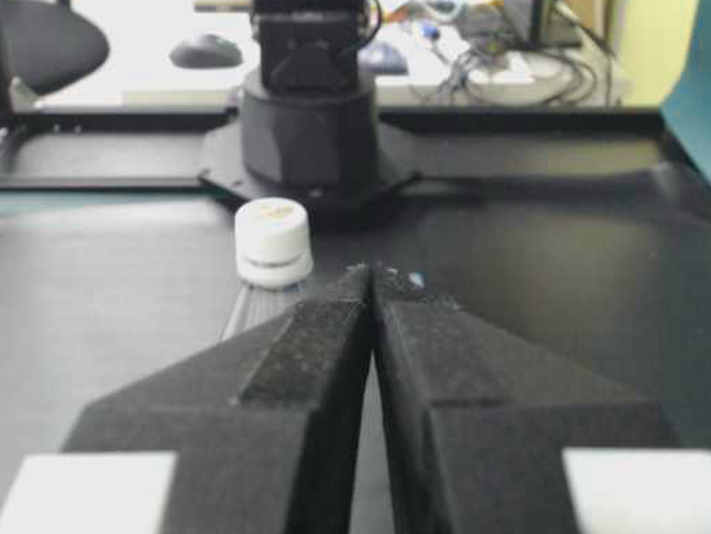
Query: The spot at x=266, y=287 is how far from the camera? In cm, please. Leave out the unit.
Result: 40.2
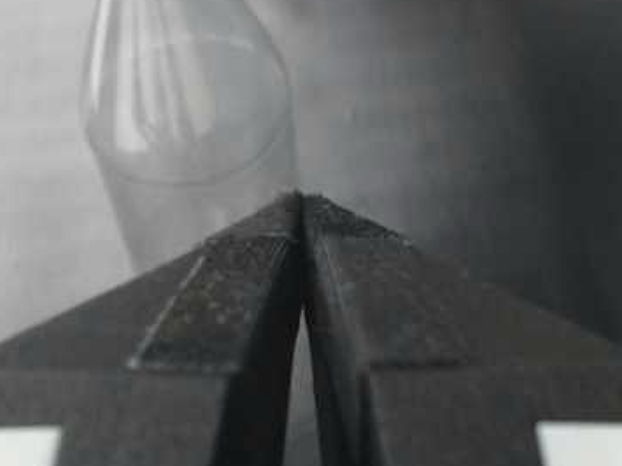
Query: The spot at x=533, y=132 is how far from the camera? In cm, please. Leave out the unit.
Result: 50.2
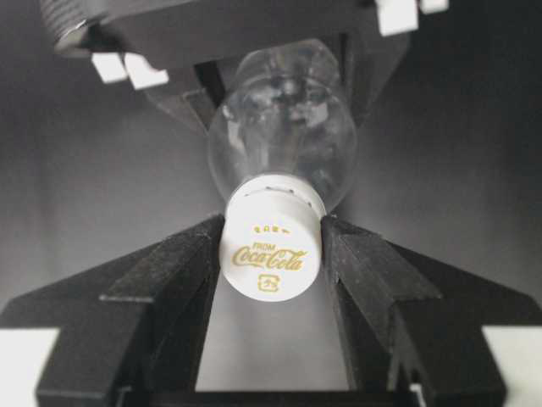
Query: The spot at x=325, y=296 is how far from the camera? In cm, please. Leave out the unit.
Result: 41.3
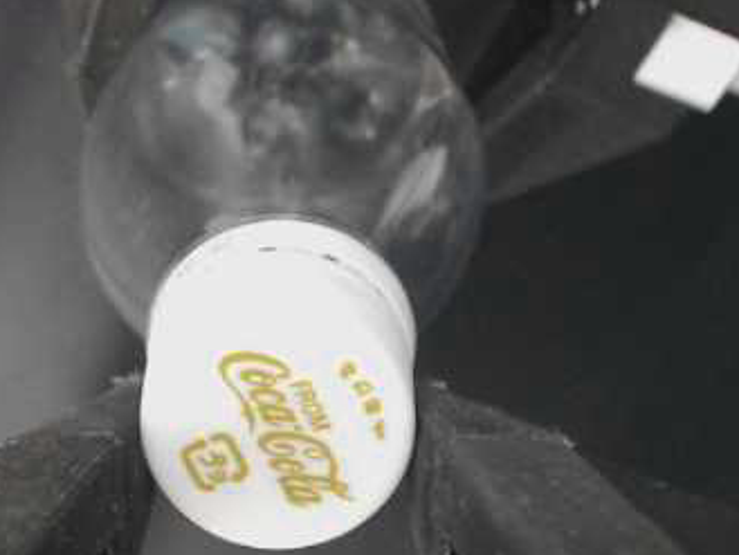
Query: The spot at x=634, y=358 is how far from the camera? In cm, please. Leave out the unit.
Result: 38.5
